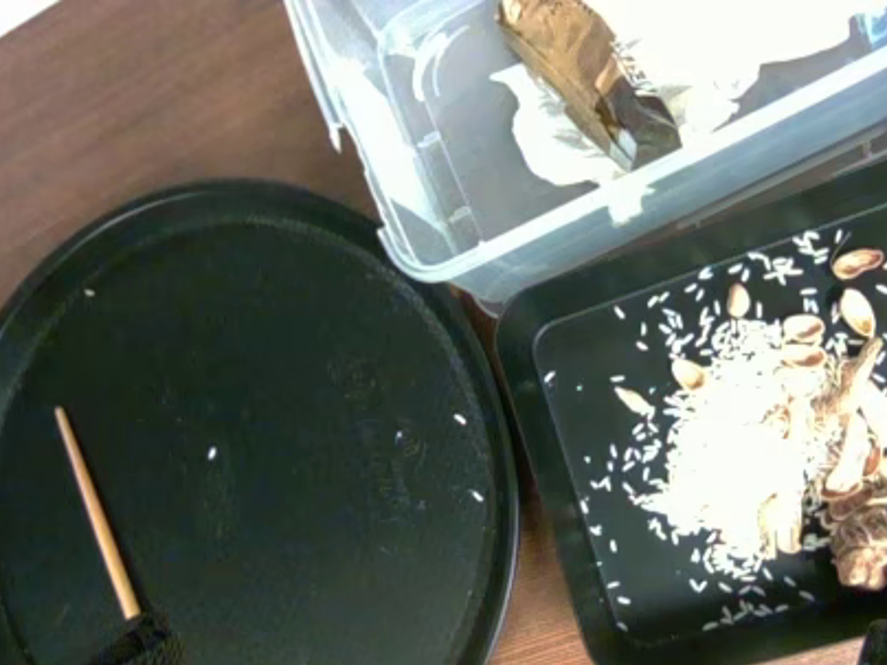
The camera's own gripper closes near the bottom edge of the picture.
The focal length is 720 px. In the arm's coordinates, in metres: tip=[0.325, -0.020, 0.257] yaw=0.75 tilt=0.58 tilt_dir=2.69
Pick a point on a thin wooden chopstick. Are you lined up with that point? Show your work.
Thin wooden chopstick: pixel (113, 560)
Going straight down, the gripper lands at: (640, 524)
Gap right in the image ≈ -0.305 m
Gap up in the image ≈ -0.029 m
Image right, in the arm's axes = (cos(yaw), sin(yaw)) = (cos(0.75), sin(0.75)) = (0.732, 0.682)
Image up, in the arm's axes = (-sin(yaw), cos(yaw)) = (-0.682, 0.732)
Move = gap right · image right + gap up · image up = -0.305 · (0.732, 0.682) + (-0.029) · (-0.682, 0.732) = (-0.203, -0.229) m
Goal = tip + move = (0.325, -0.020) + (-0.203, -0.229) = (0.122, -0.249) m
Length of the move = √((-0.203)² + (-0.229)²) = 0.306 m
Lined up (within 0.02 m)? 0.306 ≥ 0.02, so no
